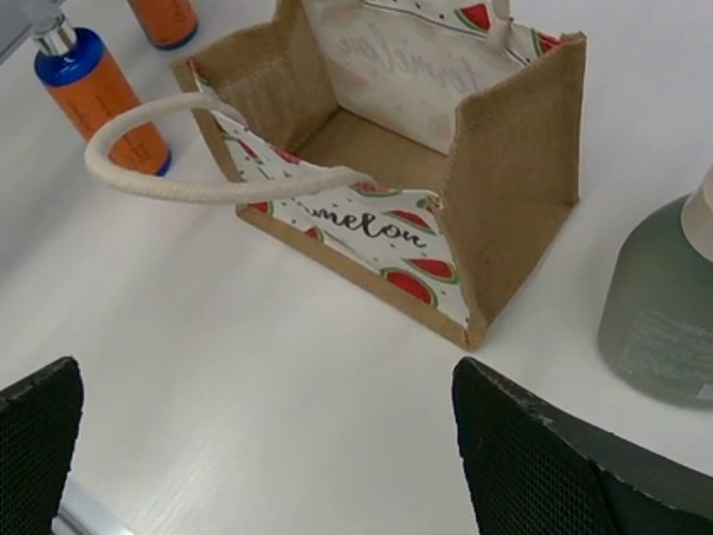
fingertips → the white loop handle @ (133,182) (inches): 6
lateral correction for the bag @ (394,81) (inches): right by 3
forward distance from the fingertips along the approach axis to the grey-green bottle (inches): 4
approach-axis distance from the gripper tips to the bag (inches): 13
